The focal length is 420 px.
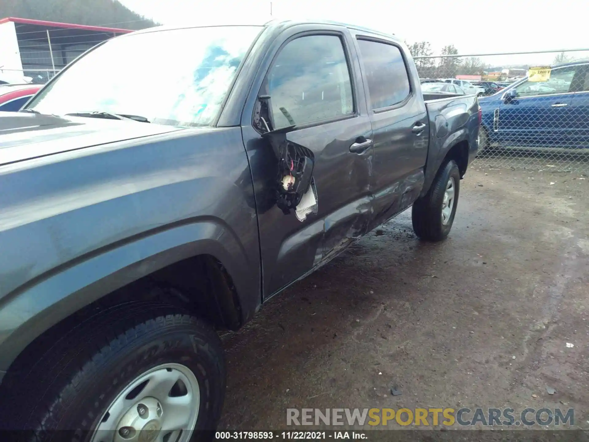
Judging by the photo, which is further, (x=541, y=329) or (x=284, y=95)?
(x=541, y=329)

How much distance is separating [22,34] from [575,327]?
111 feet

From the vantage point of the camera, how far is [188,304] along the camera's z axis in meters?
2.01

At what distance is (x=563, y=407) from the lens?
226 cm

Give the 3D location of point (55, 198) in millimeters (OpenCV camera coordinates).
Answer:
(-696, -65, 1233)

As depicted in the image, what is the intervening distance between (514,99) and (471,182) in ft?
7.23

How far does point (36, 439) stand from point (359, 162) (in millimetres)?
2016

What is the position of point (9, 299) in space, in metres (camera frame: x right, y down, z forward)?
(-0.75, 0.21, 1.11)

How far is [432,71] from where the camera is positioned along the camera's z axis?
32.1 ft

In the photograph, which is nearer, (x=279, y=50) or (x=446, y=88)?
(x=279, y=50)

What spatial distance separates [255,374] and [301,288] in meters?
1.09

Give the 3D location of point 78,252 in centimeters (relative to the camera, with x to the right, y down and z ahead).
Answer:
(-63, 9, 124)

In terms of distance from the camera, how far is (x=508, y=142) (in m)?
8.14

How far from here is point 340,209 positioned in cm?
252

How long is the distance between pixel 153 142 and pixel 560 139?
8108 mm

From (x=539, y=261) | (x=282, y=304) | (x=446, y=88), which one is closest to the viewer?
(x=282, y=304)

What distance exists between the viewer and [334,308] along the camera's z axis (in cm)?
319

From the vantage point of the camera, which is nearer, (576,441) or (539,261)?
(576,441)

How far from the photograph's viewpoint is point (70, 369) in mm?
1323

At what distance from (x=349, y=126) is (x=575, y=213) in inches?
167

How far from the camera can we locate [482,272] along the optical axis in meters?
3.75

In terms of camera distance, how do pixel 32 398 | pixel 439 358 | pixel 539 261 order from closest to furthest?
pixel 32 398 → pixel 439 358 → pixel 539 261

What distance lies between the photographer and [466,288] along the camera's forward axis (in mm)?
3465
